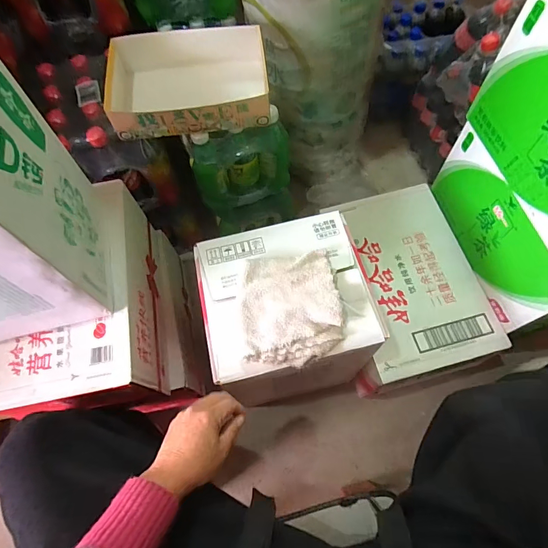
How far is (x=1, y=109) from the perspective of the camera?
389 mm

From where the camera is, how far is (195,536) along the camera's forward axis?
419mm

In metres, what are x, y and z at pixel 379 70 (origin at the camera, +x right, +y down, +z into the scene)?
(0.321, -0.617, 1.164)

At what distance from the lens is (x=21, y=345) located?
56.1cm

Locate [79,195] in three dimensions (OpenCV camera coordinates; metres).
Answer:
(-0.270, -0.108, 0.532)

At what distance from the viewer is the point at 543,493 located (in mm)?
359

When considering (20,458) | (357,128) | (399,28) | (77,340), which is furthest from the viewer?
(399,28)

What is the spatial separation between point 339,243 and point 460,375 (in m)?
0.594

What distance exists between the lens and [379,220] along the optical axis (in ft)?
2.745

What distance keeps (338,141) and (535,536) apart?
905 mm

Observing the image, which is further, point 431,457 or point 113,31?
point 113,31

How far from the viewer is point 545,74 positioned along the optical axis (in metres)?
0.514

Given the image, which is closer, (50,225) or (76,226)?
(50,225)

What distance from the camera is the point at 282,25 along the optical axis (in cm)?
70.9

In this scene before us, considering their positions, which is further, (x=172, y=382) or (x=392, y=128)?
(x=392, y=128)

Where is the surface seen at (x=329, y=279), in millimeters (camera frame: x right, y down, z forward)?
(83, 8, 567)

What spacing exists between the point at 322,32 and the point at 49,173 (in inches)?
21.60

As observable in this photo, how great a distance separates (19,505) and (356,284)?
0.492 metres

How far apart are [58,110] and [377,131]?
3.051ft

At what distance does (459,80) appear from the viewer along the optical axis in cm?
87.0

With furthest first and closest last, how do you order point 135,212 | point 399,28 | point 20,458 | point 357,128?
point 399,28 → point 357,128 → point 135,212 → point 20,458

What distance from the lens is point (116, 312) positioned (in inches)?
22.55

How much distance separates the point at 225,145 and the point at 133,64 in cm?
21.9
